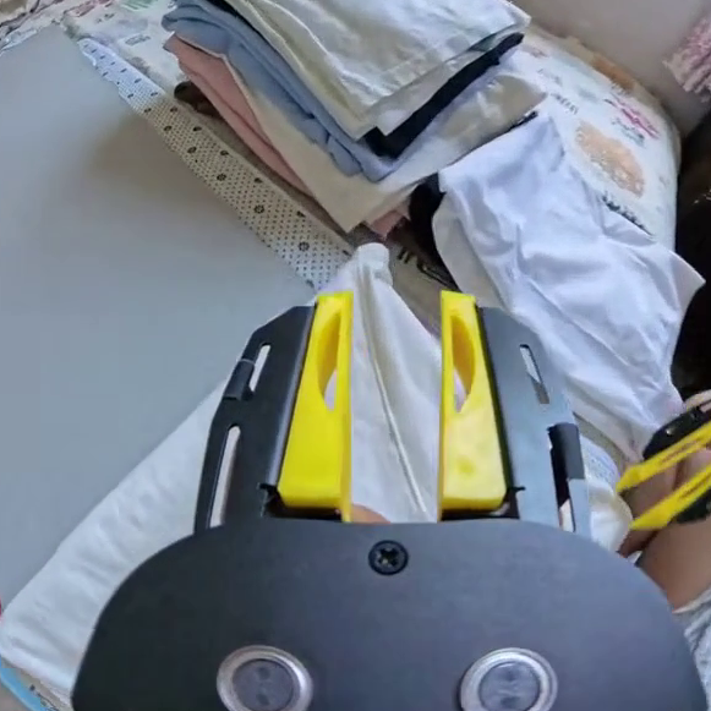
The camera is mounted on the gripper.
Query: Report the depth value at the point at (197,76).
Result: 26.4 centimeters, roughly.
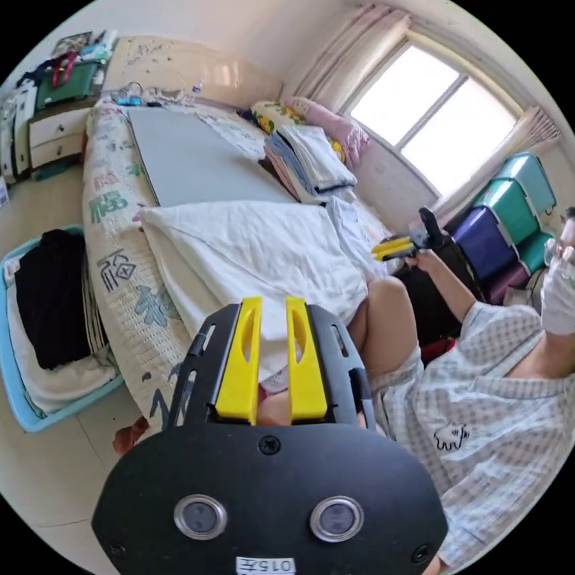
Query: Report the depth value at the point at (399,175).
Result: 134.7 centimeters, roughly.
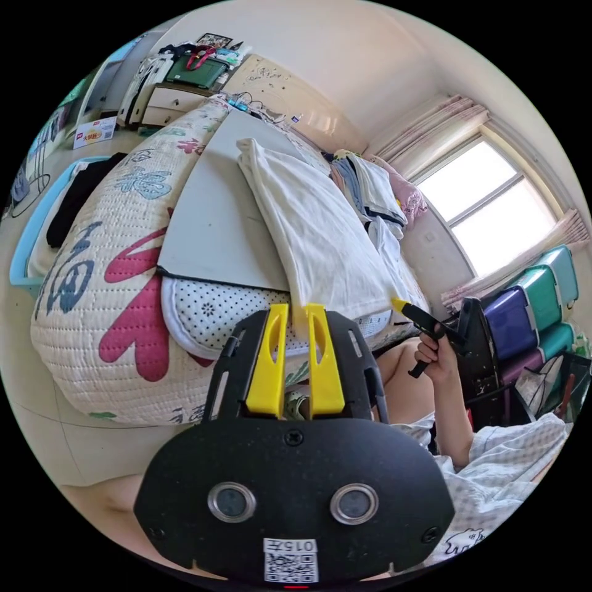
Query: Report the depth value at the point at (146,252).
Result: 9.8 centimeters, roughly.
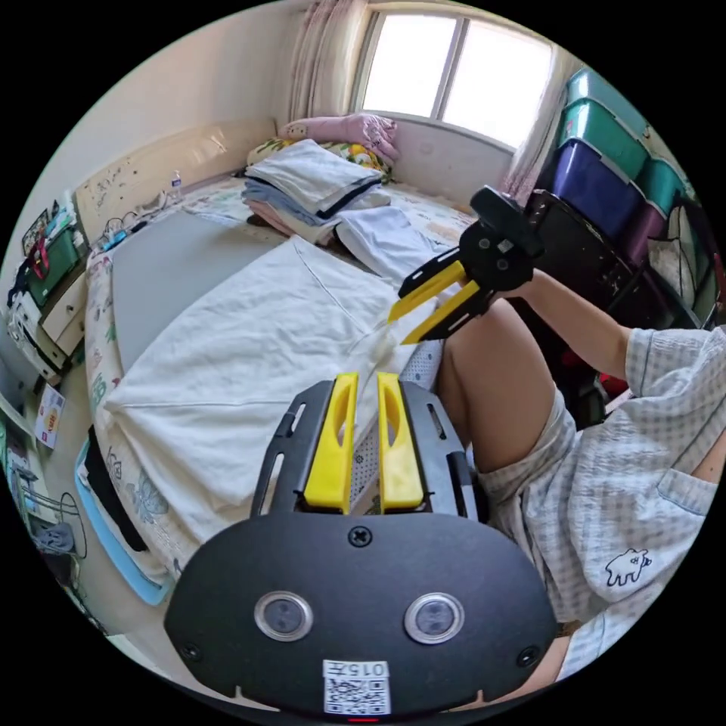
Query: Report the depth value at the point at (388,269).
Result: 40.9 centimeters, roughly.
